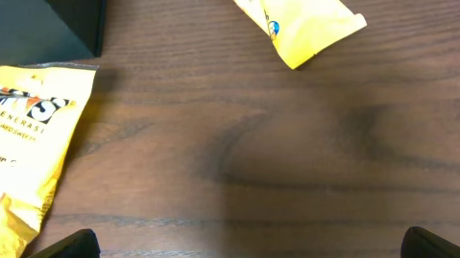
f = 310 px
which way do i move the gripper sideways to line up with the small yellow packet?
right
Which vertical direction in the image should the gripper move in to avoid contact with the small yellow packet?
down
